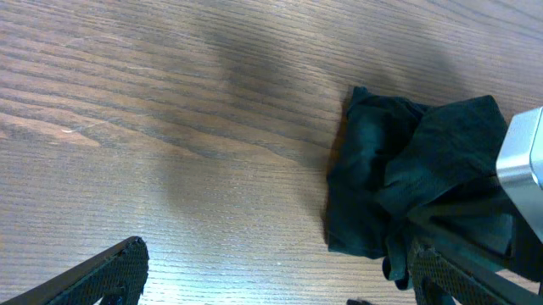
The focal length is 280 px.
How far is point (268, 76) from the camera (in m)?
0.253
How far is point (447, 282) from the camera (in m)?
0.073
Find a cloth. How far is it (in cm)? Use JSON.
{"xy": [399, 174], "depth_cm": 20.7}
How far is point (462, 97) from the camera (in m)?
0.304
